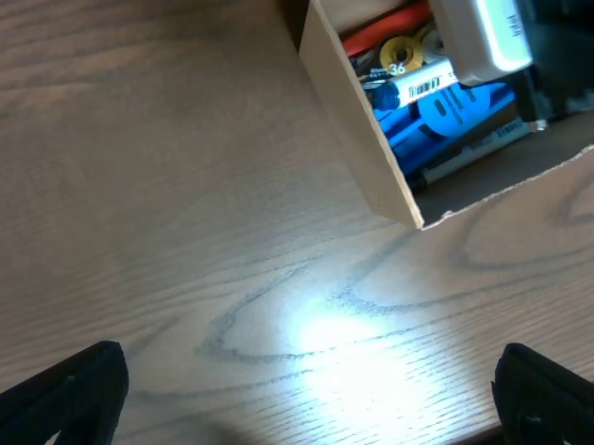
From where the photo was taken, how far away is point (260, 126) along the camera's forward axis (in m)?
0.30

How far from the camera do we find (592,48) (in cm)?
10.0

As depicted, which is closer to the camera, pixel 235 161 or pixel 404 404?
pixel 235 161

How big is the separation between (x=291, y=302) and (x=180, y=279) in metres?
0.09

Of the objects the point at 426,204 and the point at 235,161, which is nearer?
the point at 426,204

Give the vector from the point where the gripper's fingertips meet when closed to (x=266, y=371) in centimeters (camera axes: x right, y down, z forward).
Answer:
(-2.6, 8.7, 23.0)

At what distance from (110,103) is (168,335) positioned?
0.590 feet

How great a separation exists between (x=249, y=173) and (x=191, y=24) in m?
0.12

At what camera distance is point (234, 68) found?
0.30 meters

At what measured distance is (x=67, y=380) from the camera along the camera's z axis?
0.07 meters

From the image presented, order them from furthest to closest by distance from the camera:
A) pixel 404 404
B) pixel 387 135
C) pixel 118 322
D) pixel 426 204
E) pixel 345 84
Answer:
pixel 404 404 → pixel 118 322 → pixel 387 135 → pixel 426 204 → pixel 345 84

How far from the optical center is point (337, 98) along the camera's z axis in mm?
251

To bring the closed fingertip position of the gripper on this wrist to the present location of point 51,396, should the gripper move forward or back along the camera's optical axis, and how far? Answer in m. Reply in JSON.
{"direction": "back", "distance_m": 0.024}

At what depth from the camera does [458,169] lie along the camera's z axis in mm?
298

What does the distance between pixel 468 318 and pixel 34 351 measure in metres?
0.35

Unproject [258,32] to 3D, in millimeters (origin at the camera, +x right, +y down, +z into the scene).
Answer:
(-28, -139, 294)

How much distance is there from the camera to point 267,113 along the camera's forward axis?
0.989ft

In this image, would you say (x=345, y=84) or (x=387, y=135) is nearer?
(x=345, y=84)

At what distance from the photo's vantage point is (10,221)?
298 millimetres

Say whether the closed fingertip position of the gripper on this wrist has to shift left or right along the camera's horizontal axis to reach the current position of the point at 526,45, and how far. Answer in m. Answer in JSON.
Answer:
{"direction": "right", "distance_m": 0.062}

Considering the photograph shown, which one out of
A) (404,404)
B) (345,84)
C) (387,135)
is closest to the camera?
(345,84)

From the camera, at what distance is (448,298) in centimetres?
32.8

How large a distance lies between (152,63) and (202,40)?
4.0 centimetres

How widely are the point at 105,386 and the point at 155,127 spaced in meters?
0.24

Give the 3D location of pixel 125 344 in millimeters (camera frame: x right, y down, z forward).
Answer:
(-133, 95, 315)

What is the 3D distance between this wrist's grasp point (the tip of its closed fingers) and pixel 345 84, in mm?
166

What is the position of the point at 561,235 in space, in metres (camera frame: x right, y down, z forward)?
(0.221, 0.011, 0.328)
